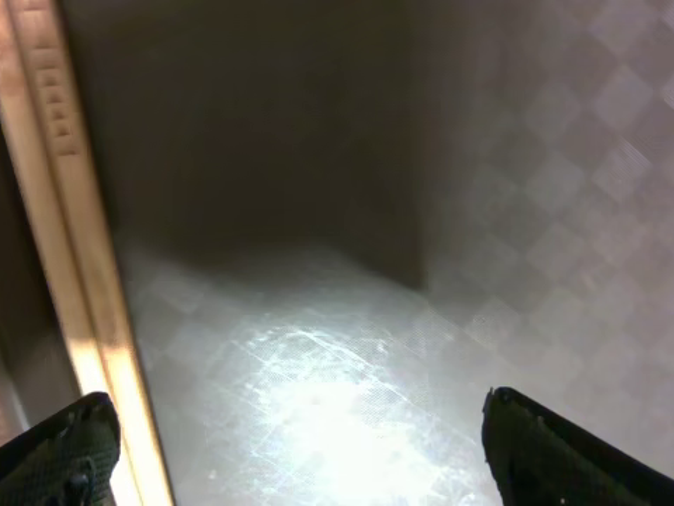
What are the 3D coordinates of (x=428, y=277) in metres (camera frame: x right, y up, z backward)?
(0.024, -0.007, -0.123)

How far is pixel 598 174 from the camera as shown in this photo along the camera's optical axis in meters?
0.122

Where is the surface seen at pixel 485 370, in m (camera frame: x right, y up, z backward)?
(0.041, -0.033, -0.132)

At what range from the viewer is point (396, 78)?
11.0 cm

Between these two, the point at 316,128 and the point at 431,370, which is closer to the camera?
the point at 316,128

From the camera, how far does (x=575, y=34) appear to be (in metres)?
0.112

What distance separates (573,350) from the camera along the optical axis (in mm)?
135

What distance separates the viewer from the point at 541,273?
0.417ft

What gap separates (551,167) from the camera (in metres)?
0.120

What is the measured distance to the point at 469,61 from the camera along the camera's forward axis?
0.363 ft

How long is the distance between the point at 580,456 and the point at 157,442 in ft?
0.343

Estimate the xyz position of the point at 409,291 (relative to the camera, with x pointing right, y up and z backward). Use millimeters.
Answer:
(19, -10, -123)

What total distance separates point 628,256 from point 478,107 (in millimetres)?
59

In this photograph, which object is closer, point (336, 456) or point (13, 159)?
point (13, 159)

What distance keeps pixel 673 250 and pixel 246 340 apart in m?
0.118

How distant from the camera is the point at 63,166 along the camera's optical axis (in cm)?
10.1

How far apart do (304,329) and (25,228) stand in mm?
74

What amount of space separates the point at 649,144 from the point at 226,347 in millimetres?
121

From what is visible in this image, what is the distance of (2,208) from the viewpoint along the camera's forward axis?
0.103m

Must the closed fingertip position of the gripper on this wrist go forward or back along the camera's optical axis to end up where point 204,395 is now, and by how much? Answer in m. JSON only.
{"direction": "forward", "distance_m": 0.028}

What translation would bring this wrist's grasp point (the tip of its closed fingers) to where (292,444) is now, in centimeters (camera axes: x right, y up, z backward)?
(-0.3, -2.1, -3.6)

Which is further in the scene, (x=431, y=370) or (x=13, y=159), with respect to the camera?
(x=431, y=370)

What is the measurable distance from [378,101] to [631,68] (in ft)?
0.204

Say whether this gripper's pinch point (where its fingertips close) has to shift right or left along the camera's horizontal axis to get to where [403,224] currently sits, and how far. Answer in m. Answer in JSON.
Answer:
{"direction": "right", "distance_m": 0.026}

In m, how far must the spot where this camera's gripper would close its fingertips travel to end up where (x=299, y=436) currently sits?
0.040
